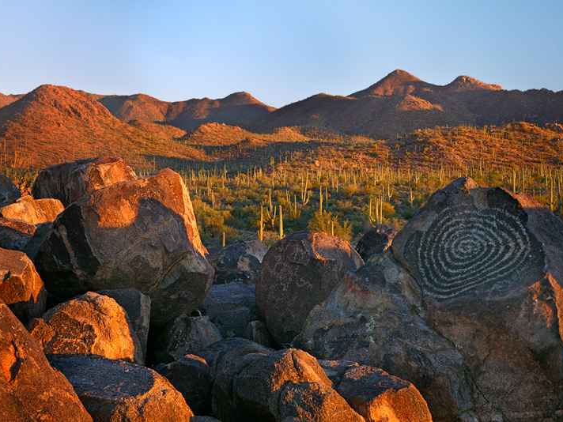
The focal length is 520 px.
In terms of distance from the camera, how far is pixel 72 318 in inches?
166

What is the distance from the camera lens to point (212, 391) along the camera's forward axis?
13.7ft

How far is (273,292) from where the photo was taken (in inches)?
249

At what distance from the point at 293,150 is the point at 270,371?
43589mm

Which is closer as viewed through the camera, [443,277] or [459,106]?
[443,277]

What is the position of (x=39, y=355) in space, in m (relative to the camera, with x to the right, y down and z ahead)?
(-1.42, 0.85, 3.04)

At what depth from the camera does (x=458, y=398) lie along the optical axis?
429 centimetres

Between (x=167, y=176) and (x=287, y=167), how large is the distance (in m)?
30.7

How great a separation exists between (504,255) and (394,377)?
162 centimetres

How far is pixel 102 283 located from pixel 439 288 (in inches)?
137

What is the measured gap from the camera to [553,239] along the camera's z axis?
4.69m

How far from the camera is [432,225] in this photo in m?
5.12

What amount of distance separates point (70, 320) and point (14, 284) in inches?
28.3

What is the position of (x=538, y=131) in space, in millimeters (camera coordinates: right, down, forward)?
(20335, -6298, 41093)

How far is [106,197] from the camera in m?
5.62

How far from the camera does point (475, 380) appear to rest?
435 centimetres

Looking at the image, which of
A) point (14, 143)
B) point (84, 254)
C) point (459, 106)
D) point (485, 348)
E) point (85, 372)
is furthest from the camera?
point (459, 106)

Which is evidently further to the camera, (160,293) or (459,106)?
(459,106)

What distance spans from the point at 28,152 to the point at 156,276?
43.1m

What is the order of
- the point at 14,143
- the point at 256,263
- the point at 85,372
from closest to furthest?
the point at 85,372, the point at 256,263, the point at 14,143

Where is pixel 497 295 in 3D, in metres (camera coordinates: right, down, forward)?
(1.82, 0.71, 4.36)

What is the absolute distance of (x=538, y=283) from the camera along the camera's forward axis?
424 cm
